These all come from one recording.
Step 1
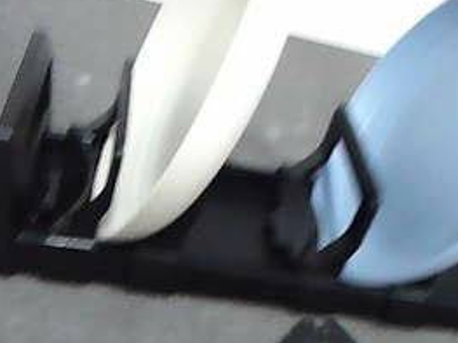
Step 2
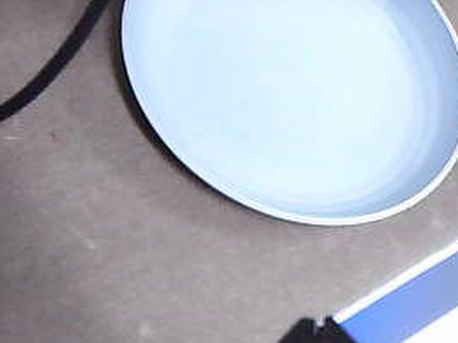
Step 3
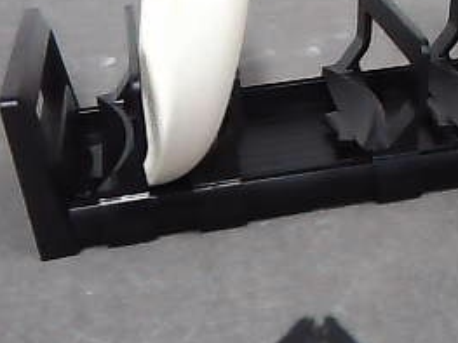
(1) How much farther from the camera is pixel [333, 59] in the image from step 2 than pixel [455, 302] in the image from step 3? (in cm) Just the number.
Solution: 14.2
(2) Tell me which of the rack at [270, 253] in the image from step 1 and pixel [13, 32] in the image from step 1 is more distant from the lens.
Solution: pixel [13, 32] in the image from step 1
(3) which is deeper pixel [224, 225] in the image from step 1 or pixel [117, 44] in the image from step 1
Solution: pixel [117, 44] in the image from step 1
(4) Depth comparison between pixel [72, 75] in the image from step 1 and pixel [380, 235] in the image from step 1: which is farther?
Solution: pixel [72, 75] in the image from step 1
